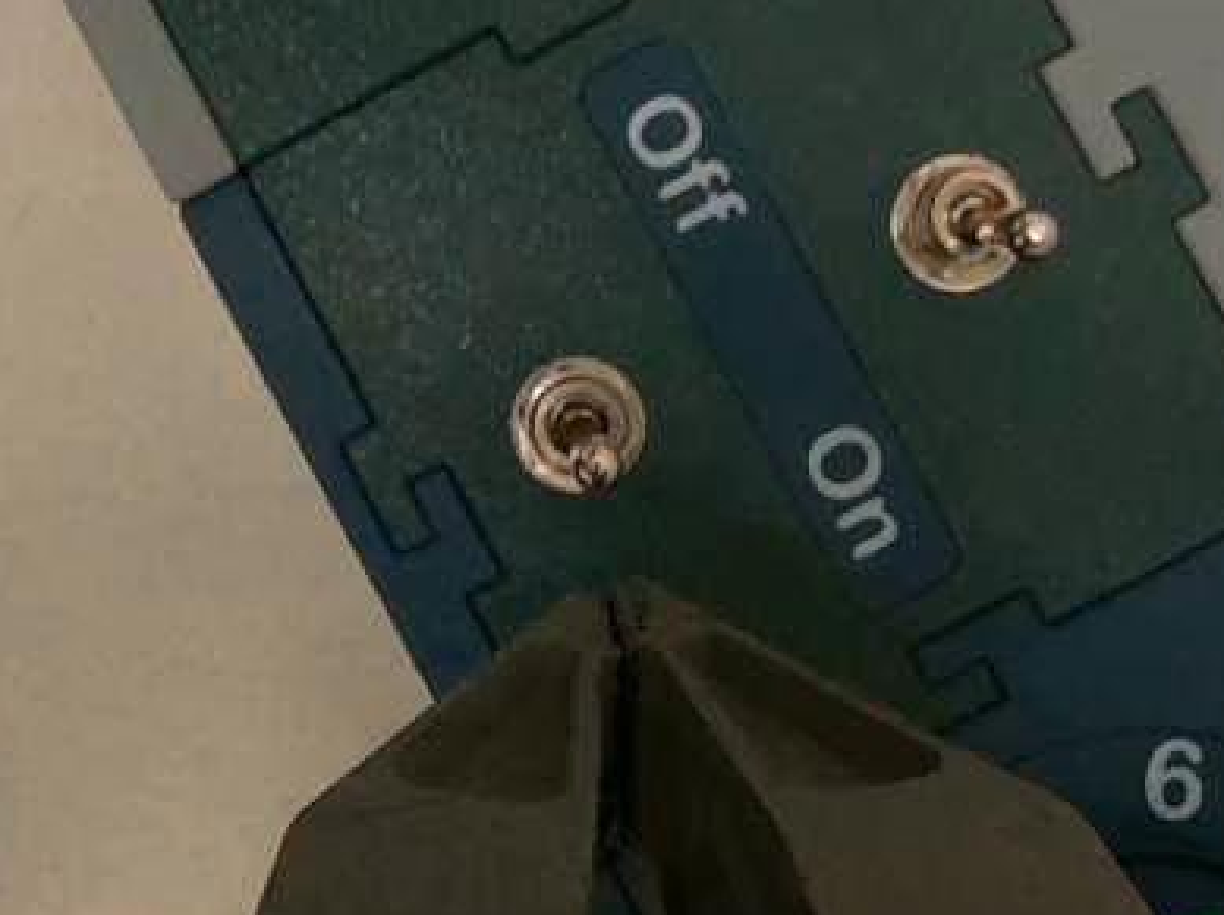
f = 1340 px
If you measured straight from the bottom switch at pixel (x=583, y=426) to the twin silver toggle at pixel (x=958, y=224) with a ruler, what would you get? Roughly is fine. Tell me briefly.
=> Looks like 5 centimetres.
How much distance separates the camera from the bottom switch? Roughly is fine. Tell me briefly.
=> Somewhere near 17 centimetres.
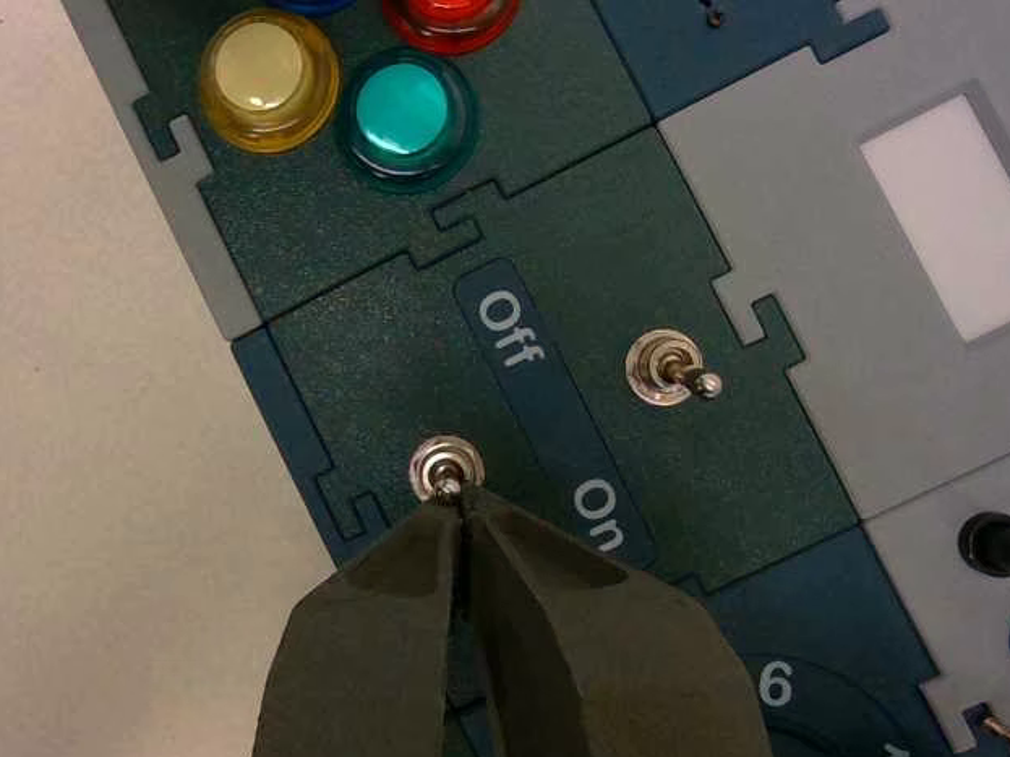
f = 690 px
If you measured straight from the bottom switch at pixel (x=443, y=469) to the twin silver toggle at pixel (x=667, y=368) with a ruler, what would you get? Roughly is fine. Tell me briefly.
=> Looks like 5 centimetres.
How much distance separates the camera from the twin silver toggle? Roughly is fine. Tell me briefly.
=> Somewhere near 15 centimetres.
